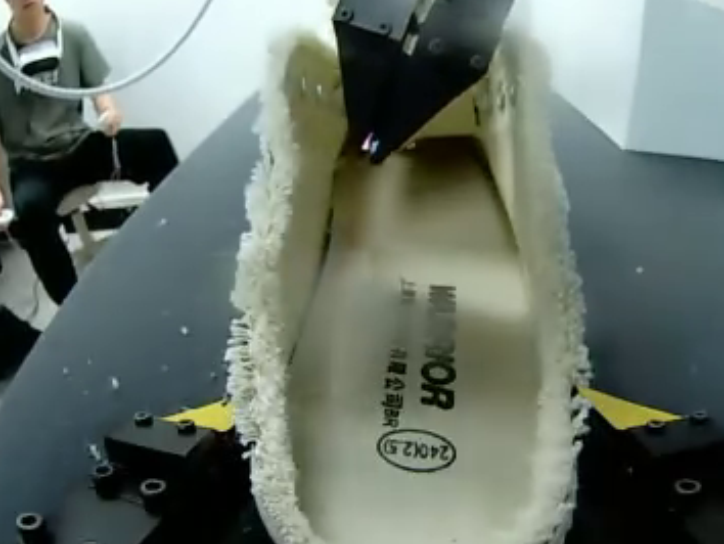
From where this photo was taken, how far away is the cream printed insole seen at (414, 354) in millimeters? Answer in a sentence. Measured from the camera, the cream printed insole seen at (414, 354) is 116 mm away.
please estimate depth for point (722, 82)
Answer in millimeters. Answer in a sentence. Along the camera's viewing axis, point (722, 82) is 244 mm out.
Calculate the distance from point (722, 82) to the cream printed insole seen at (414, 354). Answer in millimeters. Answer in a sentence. The distance of point (722, 82) from the cream printed insole seen at (414, 354) is about 363 mm.
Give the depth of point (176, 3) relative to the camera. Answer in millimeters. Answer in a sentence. Relative to the camera, point (176, 3) sits at a depth of 1263 mm.
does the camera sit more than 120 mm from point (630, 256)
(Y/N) Y
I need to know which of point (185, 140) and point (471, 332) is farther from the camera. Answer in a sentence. Ranking point (185, 140) and point (471, 332) by depth, the farther comes out as point (185, 140).
